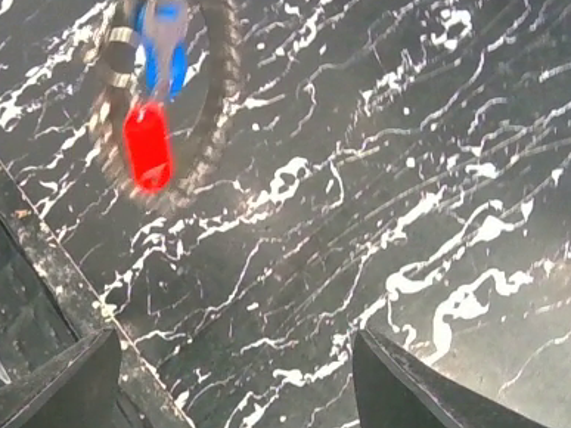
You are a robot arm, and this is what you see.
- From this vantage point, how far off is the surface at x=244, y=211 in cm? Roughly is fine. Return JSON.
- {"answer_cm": 47}
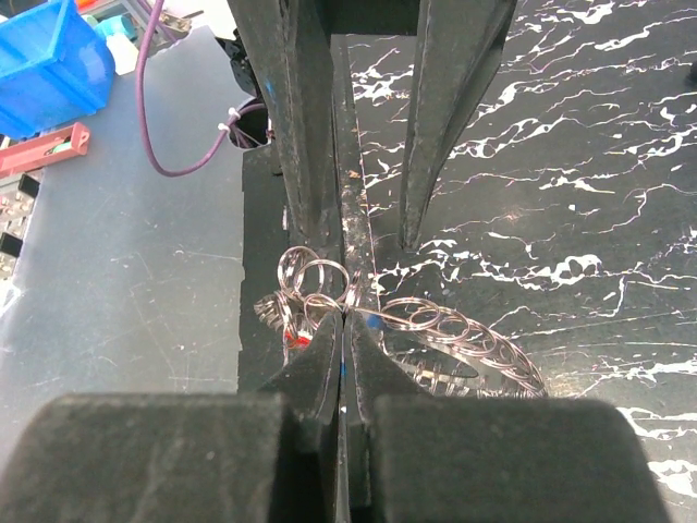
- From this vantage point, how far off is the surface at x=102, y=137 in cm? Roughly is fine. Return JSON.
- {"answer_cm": 69}
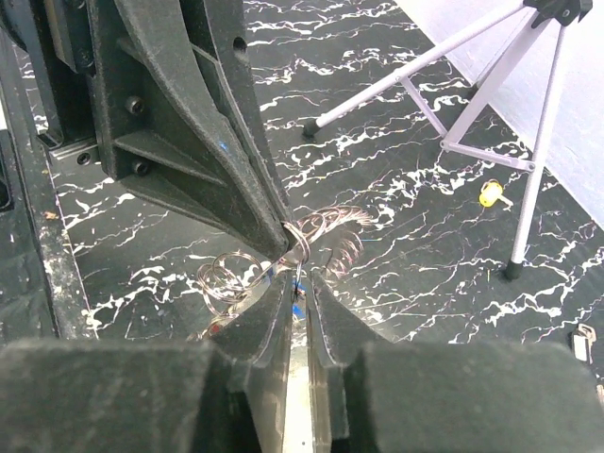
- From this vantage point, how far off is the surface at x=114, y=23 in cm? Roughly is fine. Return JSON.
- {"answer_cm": 11}
